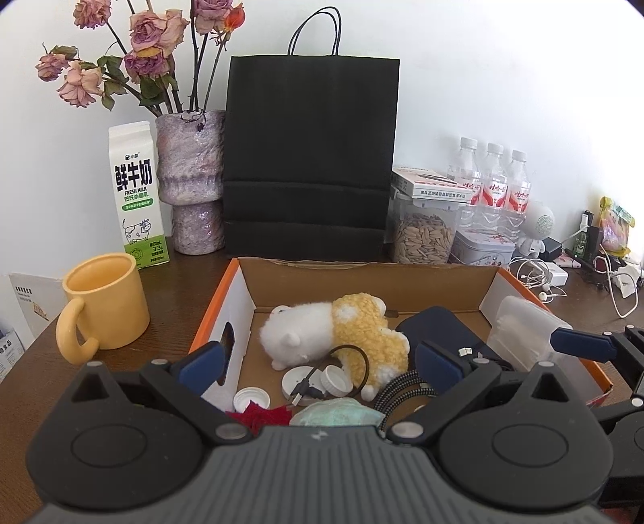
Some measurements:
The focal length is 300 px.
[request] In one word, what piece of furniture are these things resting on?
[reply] Table
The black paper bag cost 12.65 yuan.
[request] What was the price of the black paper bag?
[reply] 12.65 yuan
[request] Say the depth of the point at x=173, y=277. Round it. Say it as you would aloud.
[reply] Forty-two centimetres.
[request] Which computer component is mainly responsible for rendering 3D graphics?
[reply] The graphics card (GPU)
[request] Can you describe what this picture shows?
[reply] A black gripper is in front of an open box of odds and ends, with a mug, a milk carton, a vase of flowers, a black paper bag and water bottles around it.
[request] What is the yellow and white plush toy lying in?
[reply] The plush toy is lying in an open cardboard box.
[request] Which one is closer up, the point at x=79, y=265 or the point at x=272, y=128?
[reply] The point at x=79, y=265.
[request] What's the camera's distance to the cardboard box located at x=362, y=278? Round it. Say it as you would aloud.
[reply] Thirty-three centimetres.
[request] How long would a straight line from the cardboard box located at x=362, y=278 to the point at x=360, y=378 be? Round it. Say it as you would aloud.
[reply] Thirteen centimetres.
